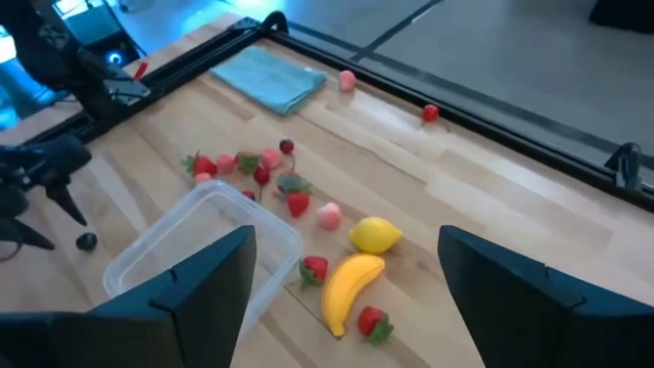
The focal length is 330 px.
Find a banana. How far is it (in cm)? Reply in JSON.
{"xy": [348, 289], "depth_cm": 36.1}
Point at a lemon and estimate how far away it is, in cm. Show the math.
Position in the image: (375, 235)
Edges: (359, 251), (389, 221)
Apparent size = sqrt((389 - 359)^2 + (251 - 221)^2) = 42 px
True size ≈ 5.0 cm
Depth = focal length * true size / apparent size = 330 * 5.0 / 42 = 39.3 cm
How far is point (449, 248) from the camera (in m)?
0.101
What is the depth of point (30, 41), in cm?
48.5
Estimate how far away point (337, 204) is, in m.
0.461
